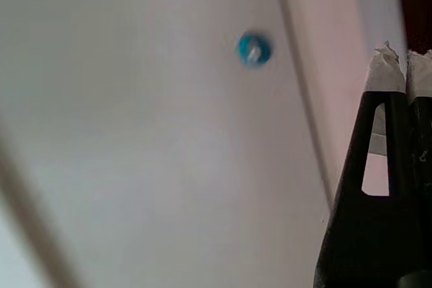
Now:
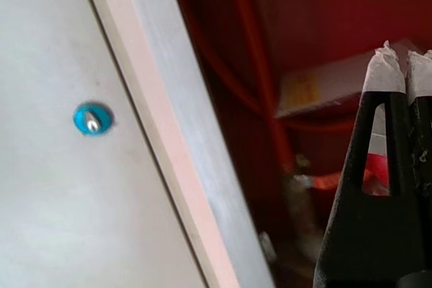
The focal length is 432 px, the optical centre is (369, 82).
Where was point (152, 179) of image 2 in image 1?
[300, 118]
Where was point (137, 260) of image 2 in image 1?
[277, 196]
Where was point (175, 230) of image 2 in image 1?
[316, 172]
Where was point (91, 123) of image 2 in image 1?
[251, 54]
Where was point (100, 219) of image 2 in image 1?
[248, 150]
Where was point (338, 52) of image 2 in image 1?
out of view
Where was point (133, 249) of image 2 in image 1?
[274, 184]
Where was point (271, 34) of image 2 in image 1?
out of view
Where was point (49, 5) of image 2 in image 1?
out of view
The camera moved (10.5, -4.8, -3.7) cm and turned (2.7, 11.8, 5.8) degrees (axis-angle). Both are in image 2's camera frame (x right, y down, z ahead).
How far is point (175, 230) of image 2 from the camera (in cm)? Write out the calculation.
Match in image 1: (316, 172)
Lens distortion: small
With the camera's turn undone = (316, 172) rotated by (-2.7, -11.8, -5.8) degrees = (232, 208)
Disparity in x = 232 - 175 = 57 px
Pixels from centre = 232 - 369 = -137 px
Depth = (focal length * move right - pixels from centre * move ahead) / disparity = (432 * 10.5 - (-137) * (-3.7)) / 57 = (4536 - 506.9) / 57 = 4029.1 / 57 = 70.7 cm
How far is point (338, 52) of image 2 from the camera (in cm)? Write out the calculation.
Match in image 1: out of view, so can't triangulate
Depth by eye ≈ 62.5 cm
